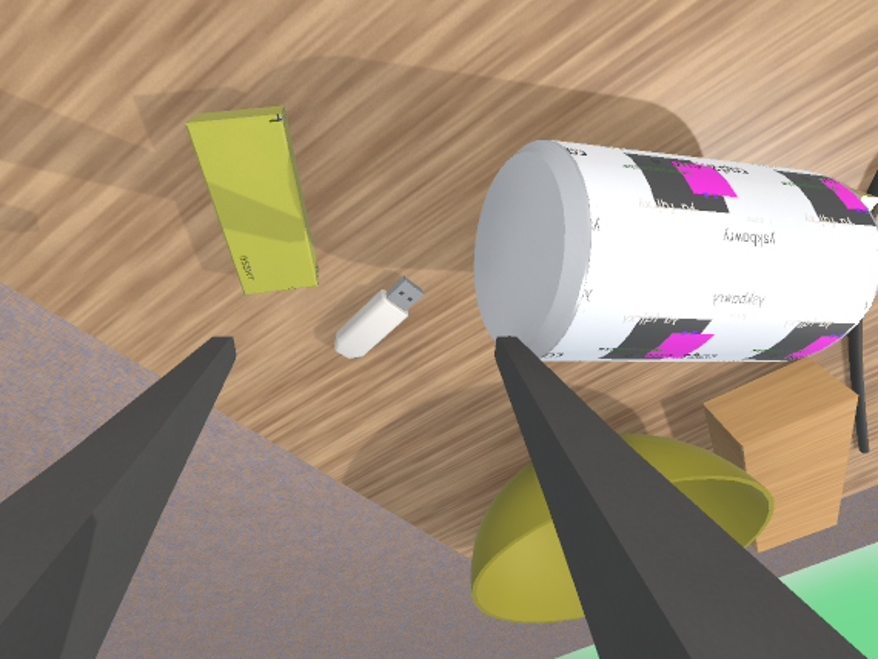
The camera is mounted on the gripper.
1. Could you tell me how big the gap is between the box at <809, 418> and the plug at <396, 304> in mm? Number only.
226
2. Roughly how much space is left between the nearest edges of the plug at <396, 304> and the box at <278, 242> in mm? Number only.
28
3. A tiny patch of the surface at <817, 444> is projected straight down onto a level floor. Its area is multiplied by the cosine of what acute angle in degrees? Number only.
0
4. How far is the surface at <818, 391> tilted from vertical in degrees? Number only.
0
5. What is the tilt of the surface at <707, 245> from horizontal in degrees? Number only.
37
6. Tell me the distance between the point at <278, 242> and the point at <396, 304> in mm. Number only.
60
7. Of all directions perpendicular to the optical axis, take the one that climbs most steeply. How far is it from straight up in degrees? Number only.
47
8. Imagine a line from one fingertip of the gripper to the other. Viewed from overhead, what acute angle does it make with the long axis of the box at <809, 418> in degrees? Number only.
57
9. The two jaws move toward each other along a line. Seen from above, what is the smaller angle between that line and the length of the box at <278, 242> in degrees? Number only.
85
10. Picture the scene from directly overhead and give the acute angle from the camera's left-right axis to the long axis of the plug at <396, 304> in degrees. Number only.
42
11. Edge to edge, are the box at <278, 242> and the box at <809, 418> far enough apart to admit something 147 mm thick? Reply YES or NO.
YES
